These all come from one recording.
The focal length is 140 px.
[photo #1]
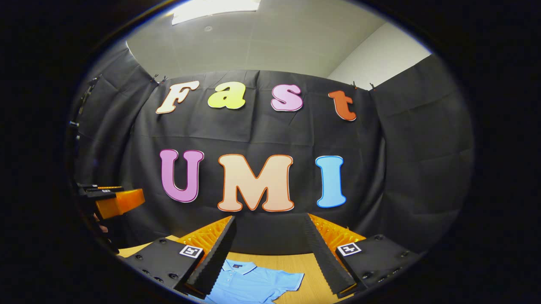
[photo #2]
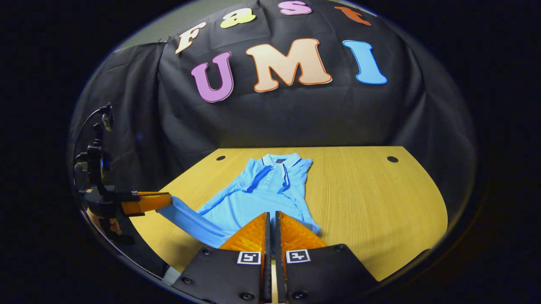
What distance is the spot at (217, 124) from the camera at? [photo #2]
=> 0.732 meters
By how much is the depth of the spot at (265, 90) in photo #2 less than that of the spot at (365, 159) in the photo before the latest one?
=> 0.117 meters
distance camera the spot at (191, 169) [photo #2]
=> 0.643 meters
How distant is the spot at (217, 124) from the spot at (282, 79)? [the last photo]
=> 0.455 meters
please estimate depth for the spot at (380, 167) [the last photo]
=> 0.390 meters
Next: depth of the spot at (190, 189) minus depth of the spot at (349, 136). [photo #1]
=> -0.196 meters
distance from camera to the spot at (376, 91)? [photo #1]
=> 0.890 meters
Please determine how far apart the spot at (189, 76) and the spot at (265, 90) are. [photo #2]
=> 0.461 meters
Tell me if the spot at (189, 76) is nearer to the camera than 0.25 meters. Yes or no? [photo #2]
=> no
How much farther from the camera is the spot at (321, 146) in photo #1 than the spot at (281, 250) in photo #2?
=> 0.645 meters
